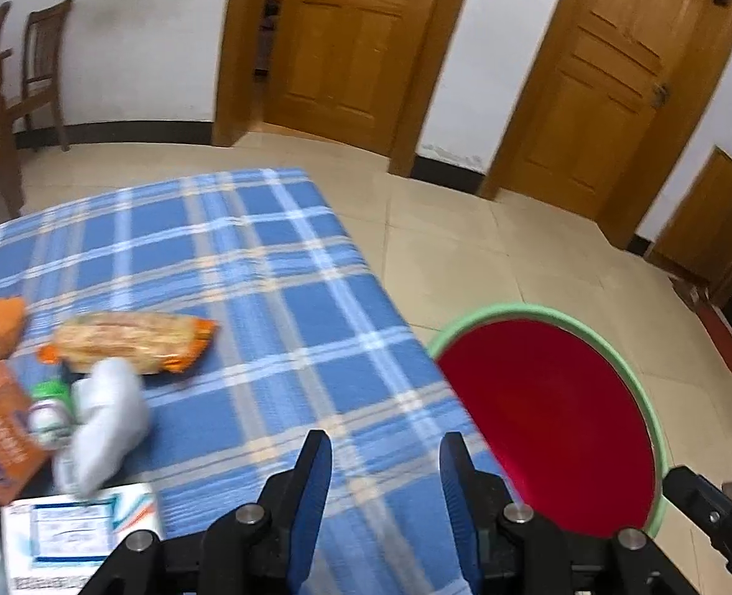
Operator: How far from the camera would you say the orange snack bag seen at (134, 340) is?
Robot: 176 millimeters
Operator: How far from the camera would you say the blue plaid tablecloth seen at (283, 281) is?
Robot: 264 millimeters
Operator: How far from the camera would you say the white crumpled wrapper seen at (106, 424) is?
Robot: 120 millimeters
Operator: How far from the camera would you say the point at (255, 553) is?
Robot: 63 millimeters
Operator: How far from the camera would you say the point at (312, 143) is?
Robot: 1873 millimeters
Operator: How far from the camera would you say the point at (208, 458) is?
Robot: 163 millimeters
